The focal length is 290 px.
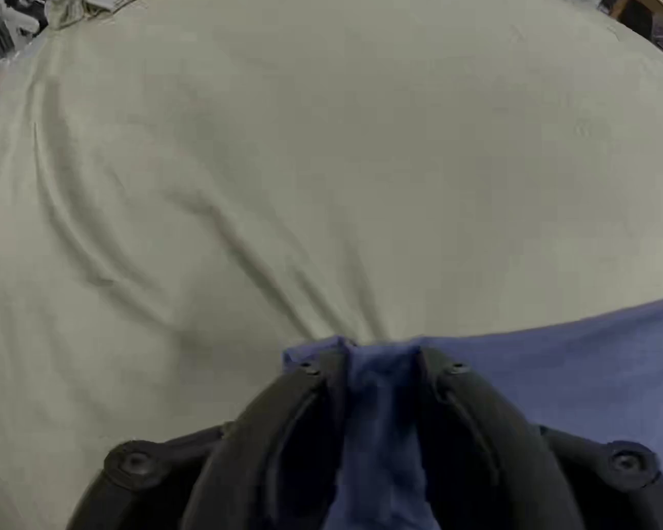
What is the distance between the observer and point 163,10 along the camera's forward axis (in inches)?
10.69

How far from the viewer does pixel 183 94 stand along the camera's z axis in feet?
0.561

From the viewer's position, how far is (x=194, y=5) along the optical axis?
0.254 meters

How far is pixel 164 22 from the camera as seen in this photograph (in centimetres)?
24.5

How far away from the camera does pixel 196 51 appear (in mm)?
192

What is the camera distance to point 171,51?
0.201 meters

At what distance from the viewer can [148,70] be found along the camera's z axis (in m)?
0.194

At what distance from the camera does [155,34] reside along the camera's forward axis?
23.1cm

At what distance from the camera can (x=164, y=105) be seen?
170mm
